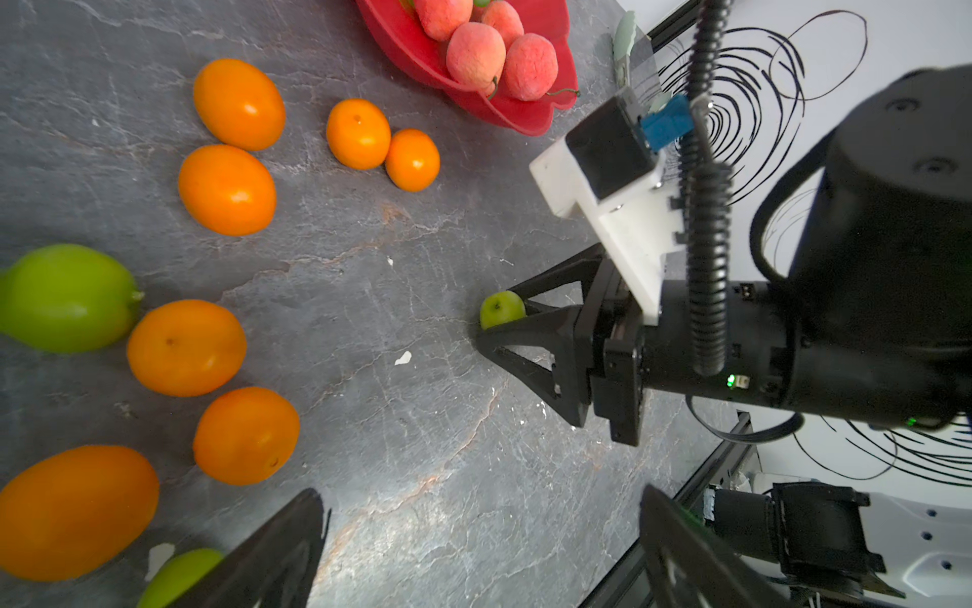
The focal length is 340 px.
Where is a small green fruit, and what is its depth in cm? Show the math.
Location: (504, 309)
Edge pixels: (480, 314), (522, 301)
Size in the image = √((522 - 480)² + (314 - 301)²) = 44 px
True size ≈ 3.0 cm
Distance from the camera = focal length × true size / size in the image = 340 × 3.0 / 44 = 23.2 cm
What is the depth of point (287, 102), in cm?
17.8
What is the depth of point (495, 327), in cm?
21.1
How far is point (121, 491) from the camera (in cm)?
9.8
